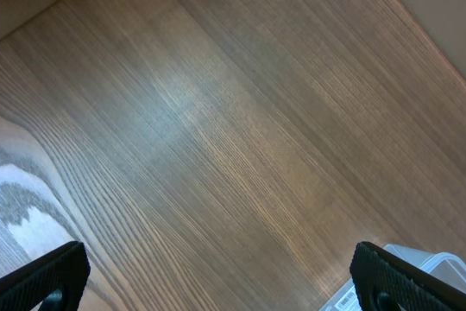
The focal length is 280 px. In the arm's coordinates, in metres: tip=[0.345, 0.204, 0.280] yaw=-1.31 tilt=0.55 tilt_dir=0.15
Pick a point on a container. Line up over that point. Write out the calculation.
Container: pixel (443, 264)
Spot straight below the gripper: (207, 200)
Gap right in the picture ≈ 0.262 m
Gap up in the picture ≈ -0.065 m
Picture right, in the arm's axes = (cos(yaw), sin(yaw)) = (cos(-1.31), sin(-1.31)) = (0.258, -0.966)
Picture up, in the arm's axes = (-sin(yaw), cos(yaw)) = (0.966, 0.258)
Move = gap right × picture right + gap up × picture up = 0.262 × (0.258, -0.966) + (-0.065) × (0.966, 0.258) = (0.005, -0.270) m
Target = tip + move = (0.345, 0.204) + (0.005, -0.270) = (0.350, -0.066) m
Distance to move = √(0.005² + (-0.270)²) = 0.270 m
Already lined up (within 0.02 m)? 0.270 ≥ 0.02, so no
